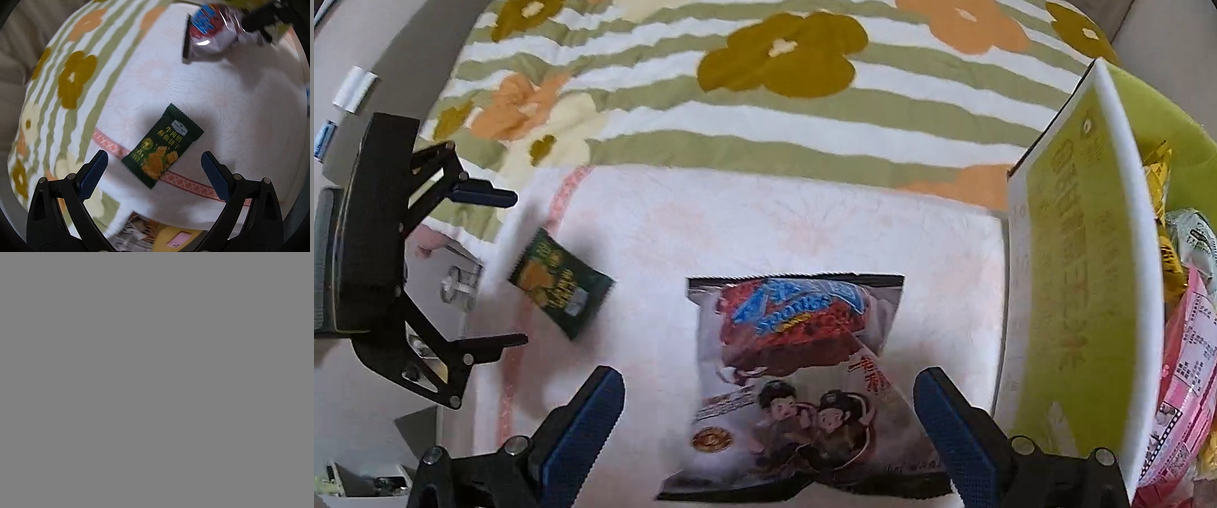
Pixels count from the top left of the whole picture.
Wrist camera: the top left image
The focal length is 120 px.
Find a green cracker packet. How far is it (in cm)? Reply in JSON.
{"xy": [163, 145], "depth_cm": 14.0}
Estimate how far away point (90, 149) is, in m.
0.166
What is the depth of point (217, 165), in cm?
8.1
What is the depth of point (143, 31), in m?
0.371
